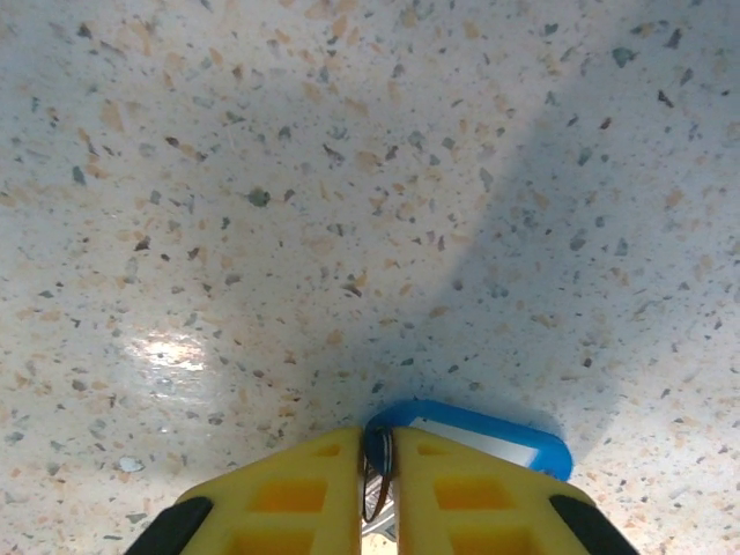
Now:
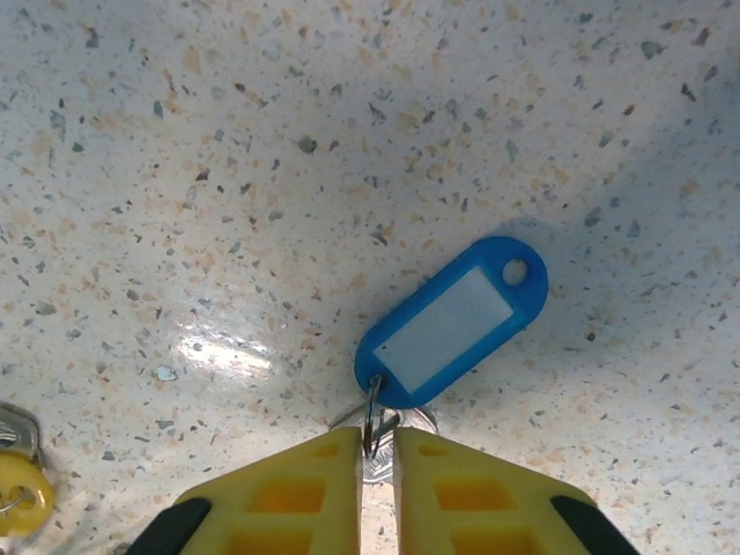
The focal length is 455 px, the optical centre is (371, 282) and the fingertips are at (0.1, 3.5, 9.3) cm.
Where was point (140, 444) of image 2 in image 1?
[111, 543]
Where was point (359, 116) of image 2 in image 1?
[313, 159]
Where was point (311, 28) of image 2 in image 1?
[247, 66]
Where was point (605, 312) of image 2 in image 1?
[599, 336]
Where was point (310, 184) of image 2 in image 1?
[267, 240]
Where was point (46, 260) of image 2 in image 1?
out of view
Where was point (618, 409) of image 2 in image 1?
[621, 431]
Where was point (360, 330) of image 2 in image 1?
[342, 389]
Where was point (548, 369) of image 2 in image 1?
[546, 401]
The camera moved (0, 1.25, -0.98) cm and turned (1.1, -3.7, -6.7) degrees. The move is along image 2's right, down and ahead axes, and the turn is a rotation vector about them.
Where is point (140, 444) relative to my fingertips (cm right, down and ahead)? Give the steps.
In image 1: (111, 543)
Lens distortion: small
Without the rotation = (111, 543) rotated by (-1.1, 3.7, 6.7) degrees = (118, 515)
Shift in y = 515 - 444 = 71 px
Pixels from centre = 515 - 282 = 233 px
Depth = (focal length * move down - pixels from centre * move ahead) / shift = (455 * 1.25 - 233 * (-0.98)) / 71 = (568.75 - (-228.34)) / 71 = 797.09 / 71 = 11.2 cm
Right of the camera: about -5.8 cm
Down from the camera: about 4.1 cm
From the fingertips = (right, down, depth) - fingertips = (-5.8, 4.1, 11.2) - (0.1, 3.5, 9.3) = (-5.9, 0.6, 1.9) cm
Would the fingertips close on that exact spot? no
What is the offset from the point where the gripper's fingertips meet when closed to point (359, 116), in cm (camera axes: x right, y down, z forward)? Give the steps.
In image 1: (313, 159)
Lens distortion: small
Without the rotation = (313, 159) rotated by (-1.1, 3.7, 6.7) degrees = (357, 165)
Shift in y = 165 - 116 = 49 px
Pixels from centre = 165 - 282 = -117 px
Depth = (focal length * move down - pixels from centre * move ahead) / shift = (455 * 1.25 - (-117) * (-0.98)) / 49 = (568.75 - 114.66) / 49 = 454.09 / 49 = 9.3 cm
Right of the camera = (x - centre x) * depth / focal length = (359 - 371) * 9.3 / 455 = -0.2 cm
Down from the camera = (y - centre y) * depth / focal length = (116 - 282) * 9.3 / 455 = -3.4 cm
From the fingertips = (right, down, depth) - fingertips = (-0.2, -3.4, 9.3) - (0.1, 3.5, 9.3) = (-0.3, -6.9, 0.0) cm
Would the fingertips close on that exact spot? no
